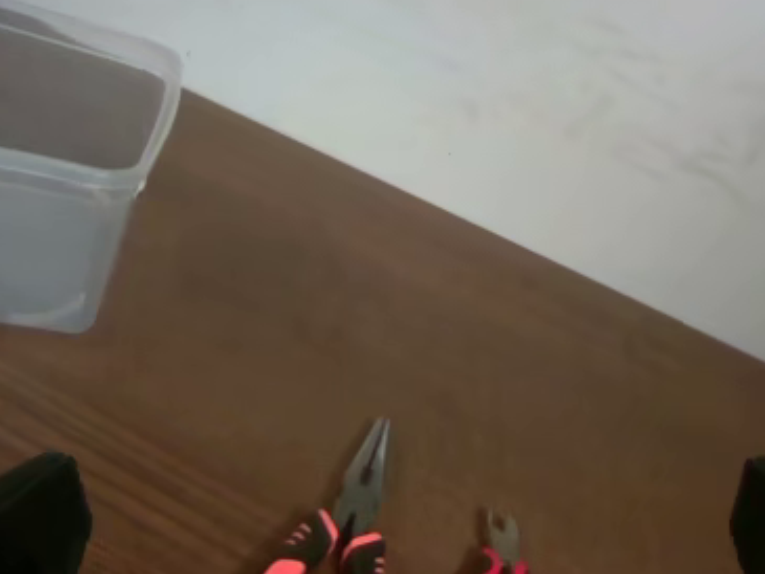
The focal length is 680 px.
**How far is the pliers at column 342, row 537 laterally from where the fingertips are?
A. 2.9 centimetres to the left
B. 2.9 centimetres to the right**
A

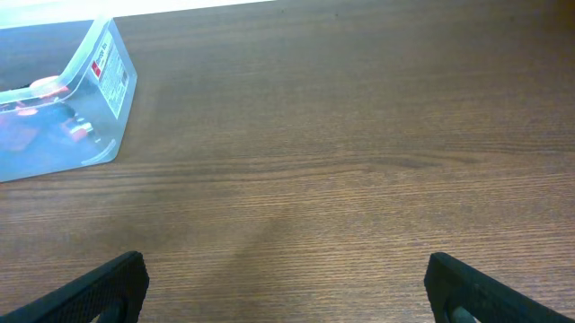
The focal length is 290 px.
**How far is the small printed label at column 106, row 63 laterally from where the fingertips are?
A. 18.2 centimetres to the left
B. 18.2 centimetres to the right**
A

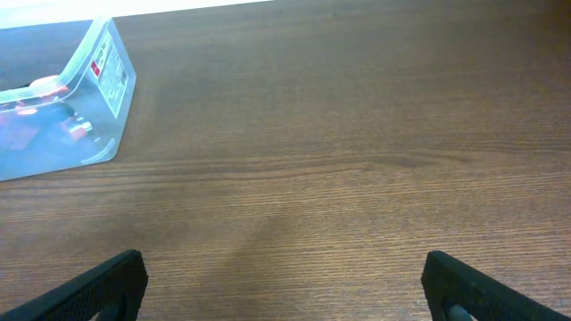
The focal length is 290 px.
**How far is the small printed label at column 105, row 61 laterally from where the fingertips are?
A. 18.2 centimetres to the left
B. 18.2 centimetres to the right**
A

